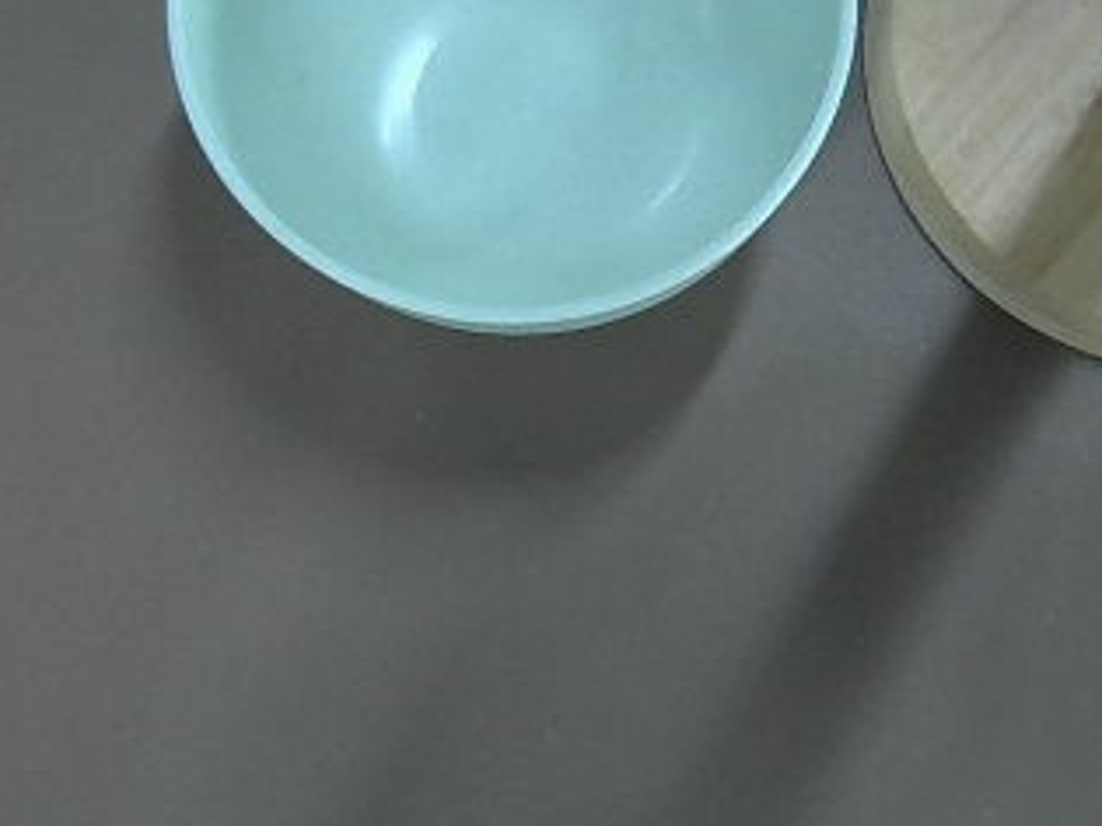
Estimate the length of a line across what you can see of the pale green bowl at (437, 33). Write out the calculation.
True size ≈ 13.2 cm
Edges: (169, 33), (851, 33)
Size in pixels = 851 - 169 = 682 px
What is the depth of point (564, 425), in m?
0.36
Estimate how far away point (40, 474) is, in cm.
35.8
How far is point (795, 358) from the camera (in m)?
0.36
